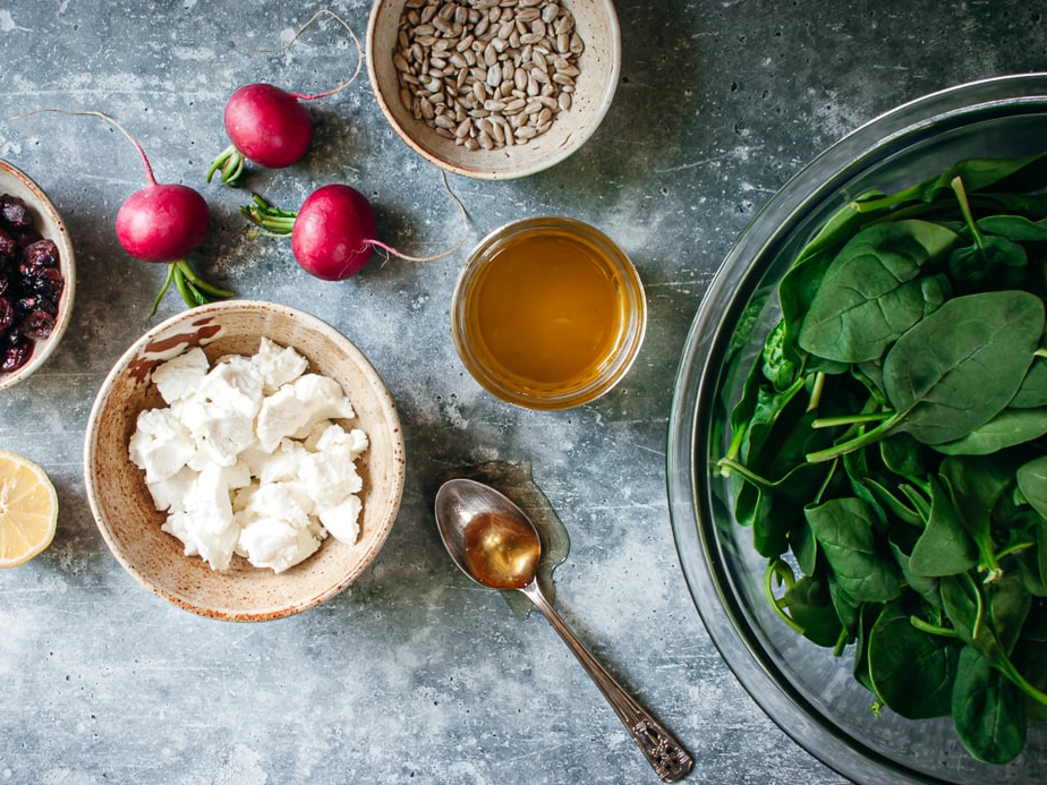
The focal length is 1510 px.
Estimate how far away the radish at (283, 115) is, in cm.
63.0
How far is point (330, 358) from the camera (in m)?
0.628
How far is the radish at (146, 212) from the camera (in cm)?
63.4
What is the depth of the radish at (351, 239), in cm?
63.1
